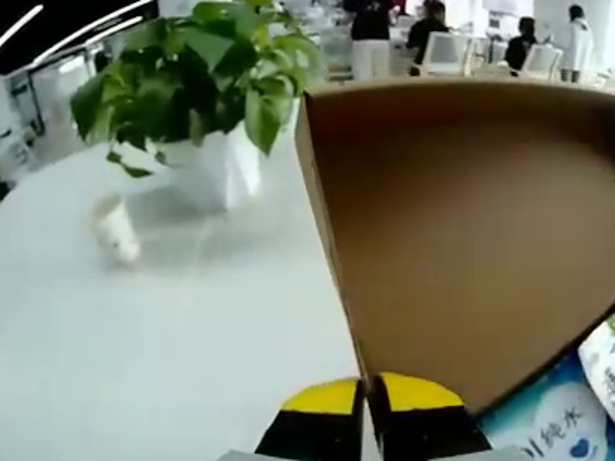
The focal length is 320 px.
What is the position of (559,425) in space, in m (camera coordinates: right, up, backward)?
(0.154, -0.130, -0.126)

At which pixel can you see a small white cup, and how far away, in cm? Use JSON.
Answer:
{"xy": [114, 231], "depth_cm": 37.3}

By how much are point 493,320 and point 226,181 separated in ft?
1.256

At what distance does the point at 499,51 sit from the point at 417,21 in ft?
4.935

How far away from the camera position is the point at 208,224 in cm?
45.1

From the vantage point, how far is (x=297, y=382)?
0.820 feet

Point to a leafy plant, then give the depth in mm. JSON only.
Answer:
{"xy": [191, 67], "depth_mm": 308}

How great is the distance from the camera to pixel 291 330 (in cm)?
29.4

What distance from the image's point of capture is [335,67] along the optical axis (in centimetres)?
272.6

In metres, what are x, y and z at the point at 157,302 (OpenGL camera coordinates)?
(-0.185, -0.083, -0.346)

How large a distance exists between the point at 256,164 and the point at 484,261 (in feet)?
1.332

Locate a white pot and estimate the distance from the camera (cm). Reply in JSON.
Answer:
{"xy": [206, 167], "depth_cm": 41.5}

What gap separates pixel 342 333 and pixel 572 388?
204 millimetres

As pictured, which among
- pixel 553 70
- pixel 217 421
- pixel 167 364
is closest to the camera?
pixel 217 421

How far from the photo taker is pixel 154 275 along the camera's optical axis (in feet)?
1.254

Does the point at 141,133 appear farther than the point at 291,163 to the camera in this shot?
No

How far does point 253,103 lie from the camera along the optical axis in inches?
12.07

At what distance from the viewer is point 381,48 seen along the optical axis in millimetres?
2373

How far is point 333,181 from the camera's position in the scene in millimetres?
158
